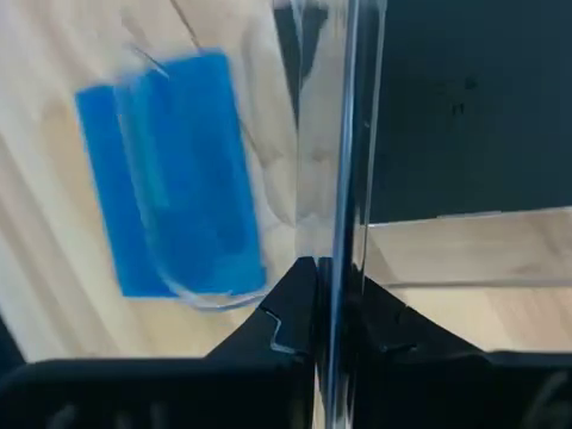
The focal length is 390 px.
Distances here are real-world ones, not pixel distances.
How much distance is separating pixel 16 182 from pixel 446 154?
15.55 inches

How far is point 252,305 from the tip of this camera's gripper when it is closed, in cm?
20.3

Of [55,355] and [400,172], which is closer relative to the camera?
[400,172]

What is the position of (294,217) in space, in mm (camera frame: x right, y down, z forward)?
(6, 2, 274)

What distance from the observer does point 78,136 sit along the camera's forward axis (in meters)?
0.34

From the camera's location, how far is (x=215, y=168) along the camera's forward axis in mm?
288

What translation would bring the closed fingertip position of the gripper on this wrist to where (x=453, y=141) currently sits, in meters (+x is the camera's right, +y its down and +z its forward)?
(0.086, -0.062, 0.115)

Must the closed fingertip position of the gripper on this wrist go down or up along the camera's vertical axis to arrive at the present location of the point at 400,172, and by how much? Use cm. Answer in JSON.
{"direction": "up", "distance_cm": 4.5}

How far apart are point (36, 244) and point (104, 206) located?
0.343 feet

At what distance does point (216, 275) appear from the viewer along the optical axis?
307 millimetres

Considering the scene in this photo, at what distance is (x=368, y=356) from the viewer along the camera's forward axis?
0.07 metres

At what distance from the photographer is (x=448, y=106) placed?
22.1 cm

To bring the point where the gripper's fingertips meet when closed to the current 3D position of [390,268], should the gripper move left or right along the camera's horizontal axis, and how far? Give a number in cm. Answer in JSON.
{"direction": "right", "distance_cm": 5.7}

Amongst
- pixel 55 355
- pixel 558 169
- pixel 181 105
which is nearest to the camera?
pixel 558 169

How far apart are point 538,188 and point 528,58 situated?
0.230 feet

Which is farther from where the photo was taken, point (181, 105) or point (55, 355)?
point (55, 355)

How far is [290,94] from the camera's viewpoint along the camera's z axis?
0.26 m

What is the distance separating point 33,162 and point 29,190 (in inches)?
1.12

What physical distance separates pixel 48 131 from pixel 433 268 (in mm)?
350

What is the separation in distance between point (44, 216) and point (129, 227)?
0.355ft

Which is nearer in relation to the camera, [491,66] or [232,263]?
[491,66]

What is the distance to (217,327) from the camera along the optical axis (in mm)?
317

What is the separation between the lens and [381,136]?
0.777 ft

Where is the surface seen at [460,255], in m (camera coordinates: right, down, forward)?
(0.108, 0.025, 0.237)

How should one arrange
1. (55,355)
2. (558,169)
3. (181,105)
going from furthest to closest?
(55,355)
(181,105)
(558,169)

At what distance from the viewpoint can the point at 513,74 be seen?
207mm

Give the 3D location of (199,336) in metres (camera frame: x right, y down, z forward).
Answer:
(-0.073, 0.103, 0.326)
